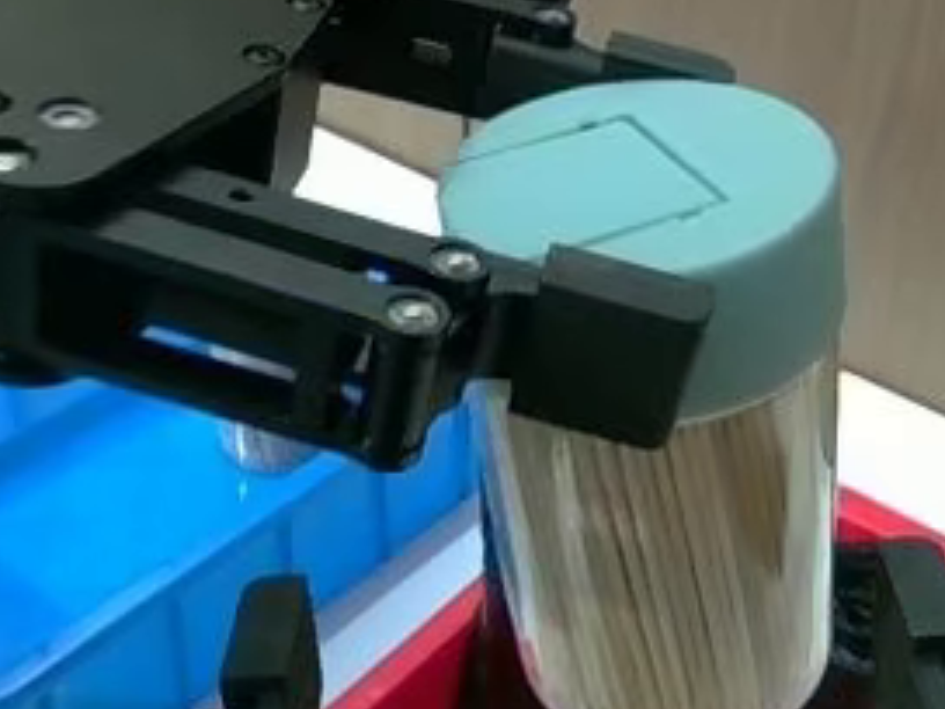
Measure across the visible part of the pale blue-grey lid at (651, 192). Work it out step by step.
True size ≈ 4.9 cm
Edge pixels: (534, 102), (836, 336)
Apparent size = √((836 - 534)² + (336 - 102)²) = 382 px
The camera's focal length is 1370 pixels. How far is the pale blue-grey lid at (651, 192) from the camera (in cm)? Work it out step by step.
Depth = focal length · true size / apparent size = 1370 · 4.9 / 382 = 17.6 cm
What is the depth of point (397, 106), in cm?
78.2
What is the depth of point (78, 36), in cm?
15.1
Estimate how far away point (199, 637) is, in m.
0.435
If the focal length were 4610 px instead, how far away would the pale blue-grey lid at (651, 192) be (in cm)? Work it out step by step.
Depth = focal length · true size / apparent size = 4610 · 4.9 / 382 = 59.1 cm
